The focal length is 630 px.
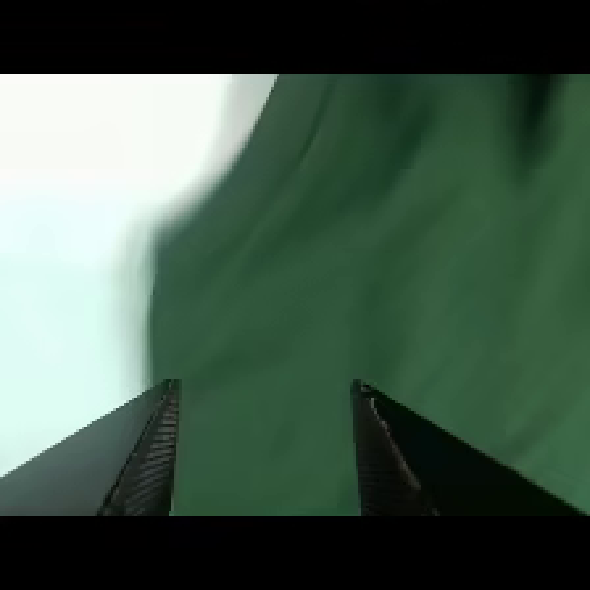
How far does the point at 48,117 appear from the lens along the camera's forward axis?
18.8 cm

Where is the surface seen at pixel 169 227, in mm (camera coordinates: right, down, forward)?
(-36, -27, 217)

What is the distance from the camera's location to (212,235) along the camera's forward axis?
0.739 feet

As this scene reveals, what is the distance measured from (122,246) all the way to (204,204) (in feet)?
0.103

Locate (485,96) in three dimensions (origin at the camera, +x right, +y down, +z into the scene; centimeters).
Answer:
(8.0, -8.0, 24.0)

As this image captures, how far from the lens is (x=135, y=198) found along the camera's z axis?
0.684 ft

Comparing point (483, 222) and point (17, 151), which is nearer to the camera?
point (17, 151)

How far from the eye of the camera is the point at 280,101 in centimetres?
21.3

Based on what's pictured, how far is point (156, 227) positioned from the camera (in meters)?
0.216

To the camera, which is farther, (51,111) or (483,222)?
(483,222)

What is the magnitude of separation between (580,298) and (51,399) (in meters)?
0.244

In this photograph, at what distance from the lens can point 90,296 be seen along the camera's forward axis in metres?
0.217

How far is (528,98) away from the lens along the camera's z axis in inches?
9.77

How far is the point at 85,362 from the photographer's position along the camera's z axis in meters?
0.227

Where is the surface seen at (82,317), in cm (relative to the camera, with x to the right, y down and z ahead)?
(-6.7, 0.4, 21.9)

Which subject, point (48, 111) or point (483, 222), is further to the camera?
point (483, 222)

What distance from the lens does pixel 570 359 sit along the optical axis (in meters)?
0.323

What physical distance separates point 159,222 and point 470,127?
0.413 ft

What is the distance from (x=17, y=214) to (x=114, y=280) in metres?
0.038

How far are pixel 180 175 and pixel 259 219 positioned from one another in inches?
1.38

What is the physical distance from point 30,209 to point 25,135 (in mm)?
23
